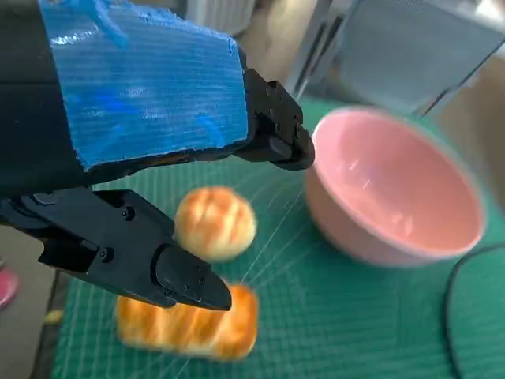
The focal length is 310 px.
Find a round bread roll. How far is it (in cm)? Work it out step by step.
Location: (215, 224)
Edges: (215, 186), (215, 261)
Span in the image = 261 - 186 = 75 px
Actual span ≈ 7.3 cm
Distance from the camera = focal length * actual span / span in the image = 310 * 7.3 / 75 = 30.2 cm
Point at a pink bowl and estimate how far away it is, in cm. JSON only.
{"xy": [394, 185], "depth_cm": 40.8}
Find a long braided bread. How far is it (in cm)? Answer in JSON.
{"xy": [189, 325], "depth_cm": 21.9}
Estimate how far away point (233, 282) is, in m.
0.300
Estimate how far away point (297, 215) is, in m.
0.372
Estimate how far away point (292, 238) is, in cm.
35.0
